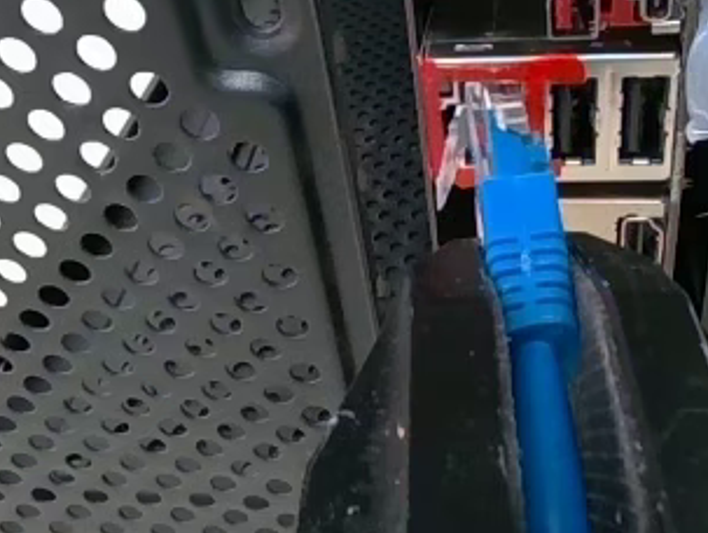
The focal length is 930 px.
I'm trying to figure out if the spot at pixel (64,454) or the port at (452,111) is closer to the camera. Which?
The port at (452,111).
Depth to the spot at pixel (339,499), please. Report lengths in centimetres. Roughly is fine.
6 cm.
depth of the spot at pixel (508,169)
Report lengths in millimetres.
109 mm.
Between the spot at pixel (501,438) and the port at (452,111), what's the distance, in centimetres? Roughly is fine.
7 cm.
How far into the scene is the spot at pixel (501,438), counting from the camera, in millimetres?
65 mm.
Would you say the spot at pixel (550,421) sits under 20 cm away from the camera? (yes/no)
Yes.
